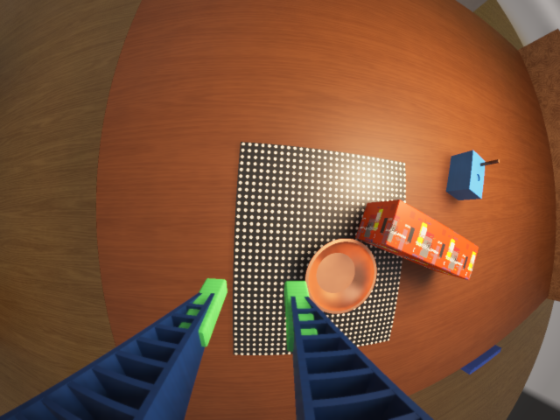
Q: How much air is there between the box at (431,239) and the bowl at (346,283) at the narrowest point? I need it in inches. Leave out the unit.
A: 0.2
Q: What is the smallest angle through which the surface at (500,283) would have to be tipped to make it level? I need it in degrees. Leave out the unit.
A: 0
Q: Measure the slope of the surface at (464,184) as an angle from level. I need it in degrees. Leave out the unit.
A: 90
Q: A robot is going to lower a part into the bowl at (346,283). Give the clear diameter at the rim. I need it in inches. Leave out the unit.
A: 3.7
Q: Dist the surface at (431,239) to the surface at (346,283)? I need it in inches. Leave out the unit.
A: 5.3
